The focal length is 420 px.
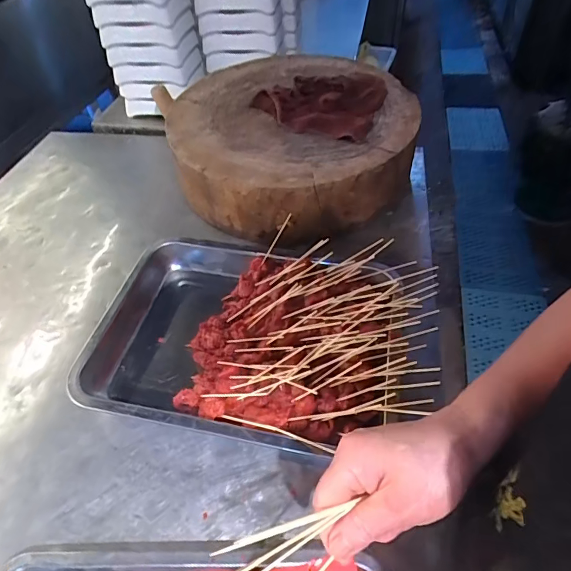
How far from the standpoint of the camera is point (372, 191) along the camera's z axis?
2.005ft

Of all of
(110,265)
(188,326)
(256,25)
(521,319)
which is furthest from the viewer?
(521,319)

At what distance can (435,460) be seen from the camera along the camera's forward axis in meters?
0.25

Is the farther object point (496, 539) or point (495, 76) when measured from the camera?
point (495, 76)

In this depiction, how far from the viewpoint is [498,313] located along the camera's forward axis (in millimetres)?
1413

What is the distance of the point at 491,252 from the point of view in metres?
1.54

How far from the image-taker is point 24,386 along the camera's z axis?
1.644 feet

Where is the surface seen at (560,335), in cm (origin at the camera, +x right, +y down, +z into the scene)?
(19.9, 3.6, 30.4)

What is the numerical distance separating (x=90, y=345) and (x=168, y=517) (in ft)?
0.67

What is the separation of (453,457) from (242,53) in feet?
2.73

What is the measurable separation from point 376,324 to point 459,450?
22.9 centimetres

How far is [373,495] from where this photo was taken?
0.858 ft

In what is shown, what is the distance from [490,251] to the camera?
1546 mm

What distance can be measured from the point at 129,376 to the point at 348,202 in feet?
1.22

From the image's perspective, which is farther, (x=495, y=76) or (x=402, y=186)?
(x=495, y=76)

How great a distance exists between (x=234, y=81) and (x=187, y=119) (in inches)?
5.69

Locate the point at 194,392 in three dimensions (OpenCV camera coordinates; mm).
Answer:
(-100, 118, 464)

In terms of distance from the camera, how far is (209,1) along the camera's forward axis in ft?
2.69

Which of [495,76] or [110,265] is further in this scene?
[495,76]

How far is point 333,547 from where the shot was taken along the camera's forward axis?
0.27m

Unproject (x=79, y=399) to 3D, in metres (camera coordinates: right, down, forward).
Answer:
(-0.216, 0.120, 0.440)

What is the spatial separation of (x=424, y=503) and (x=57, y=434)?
39.5 cm

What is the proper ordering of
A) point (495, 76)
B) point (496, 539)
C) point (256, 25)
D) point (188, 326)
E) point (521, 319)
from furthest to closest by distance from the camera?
1. point (495, 76)
2. point (521, 319)
3. point (256, 25)
4. point (188, 326)
5. point (496, 539)
